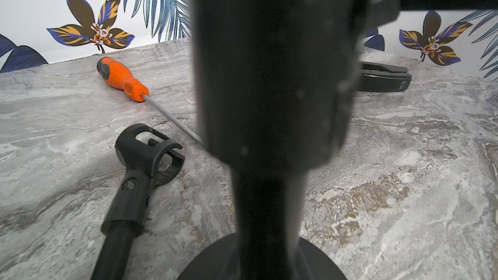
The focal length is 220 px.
the pole near x=116, y=251 approach depth from the jaw tips = 24 mm
gripper lateral delta to the pole near x=116, y=251 = Left 89 mm
wrist cam up-down from the gripper's centerline to the screwdriver near x=123, y=80 = Up 11 mm
the screwdriver near x=123, y=80 left or right of hand = Left
fingertips → the microphone clip near x=147, y=155 = 125 mm
